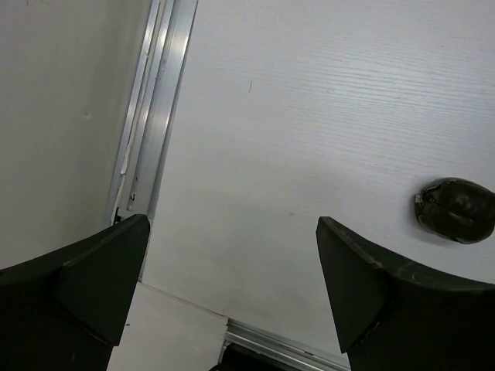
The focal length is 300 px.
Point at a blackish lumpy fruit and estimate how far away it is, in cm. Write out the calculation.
Location: (456, 208)
Edge pixels: (454, 178), (454, 240)
Apparent span = 240 - 178 = 62 px
Actual span: about 5.3 cm
Distance from the camera = focal length * actual span / apparent span = 300 * 5.3 / 62 = 25.6 cm
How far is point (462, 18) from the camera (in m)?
0.269
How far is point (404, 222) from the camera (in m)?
0.291
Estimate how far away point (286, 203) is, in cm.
31.8
